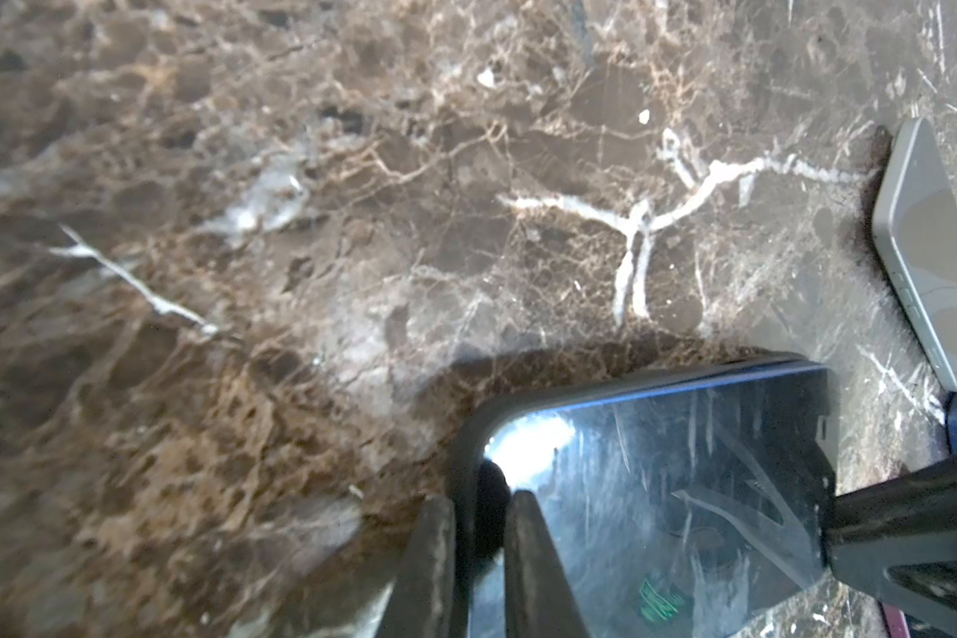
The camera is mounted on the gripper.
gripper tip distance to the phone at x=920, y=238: 26.1 centimetres
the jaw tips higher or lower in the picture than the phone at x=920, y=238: lower
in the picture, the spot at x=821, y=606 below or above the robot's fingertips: below
